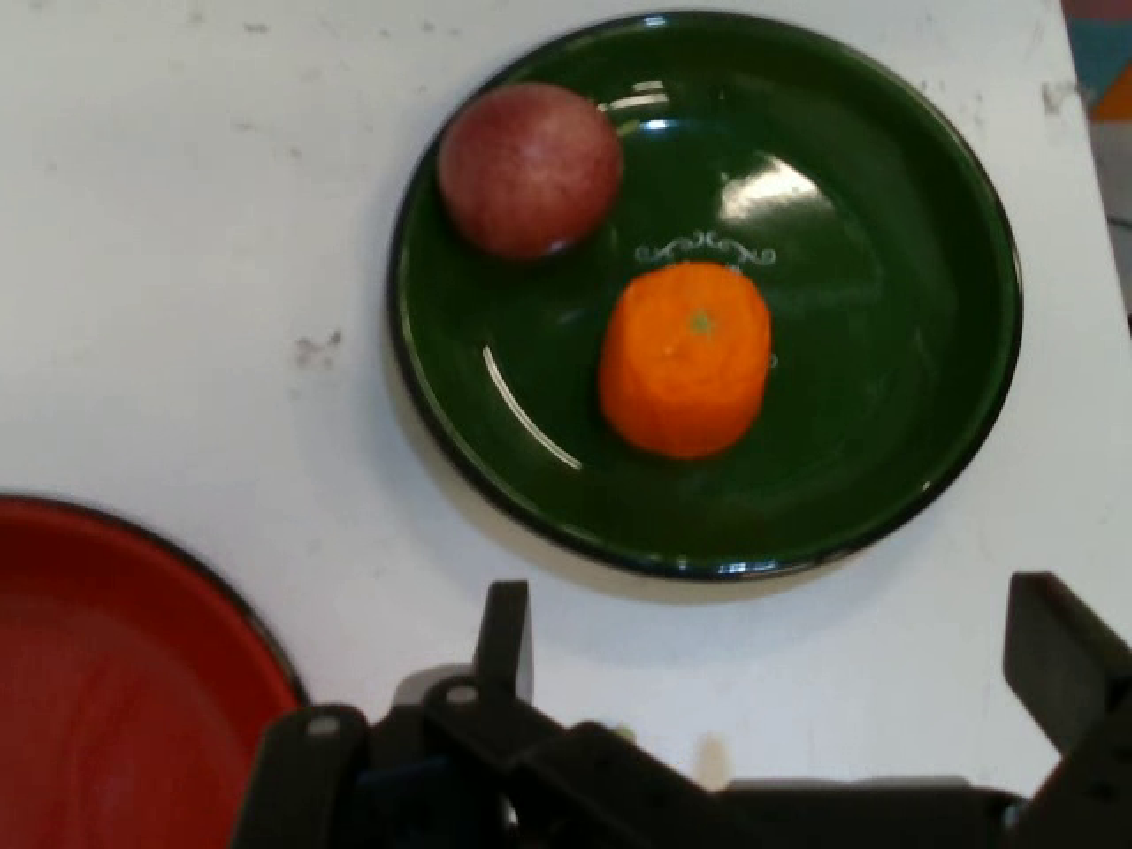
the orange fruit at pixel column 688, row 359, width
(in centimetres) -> 5.8 centimetres.
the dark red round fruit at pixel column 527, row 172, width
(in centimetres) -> 6.5 centimetres.
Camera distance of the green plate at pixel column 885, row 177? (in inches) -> 16.7 inches.
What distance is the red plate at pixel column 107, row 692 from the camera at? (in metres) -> 0.355 metres.
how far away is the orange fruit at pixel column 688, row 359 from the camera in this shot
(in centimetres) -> 35.1 centimetres.
